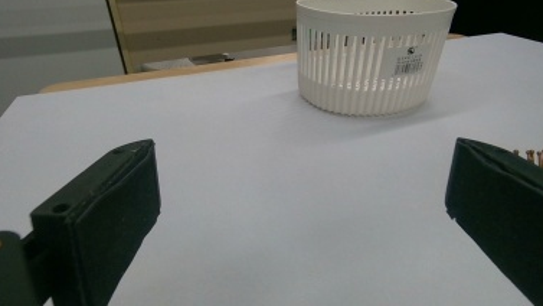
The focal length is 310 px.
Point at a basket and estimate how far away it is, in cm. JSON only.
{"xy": [373, 52], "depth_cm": 27.9}
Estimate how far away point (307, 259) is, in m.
0.18
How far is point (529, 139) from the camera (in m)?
0.28
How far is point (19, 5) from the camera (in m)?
1.12
